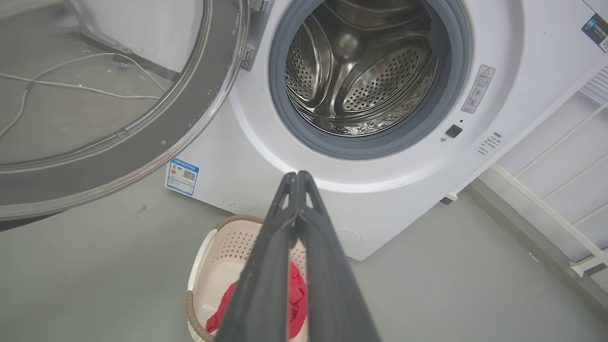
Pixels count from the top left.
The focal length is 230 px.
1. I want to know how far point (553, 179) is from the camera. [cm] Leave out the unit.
138.6
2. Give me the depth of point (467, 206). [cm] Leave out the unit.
140.2
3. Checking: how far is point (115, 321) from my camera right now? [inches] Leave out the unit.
15.6
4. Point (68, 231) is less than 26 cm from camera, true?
No.
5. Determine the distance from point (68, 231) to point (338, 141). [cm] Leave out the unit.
60.1
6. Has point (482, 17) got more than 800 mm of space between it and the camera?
No.
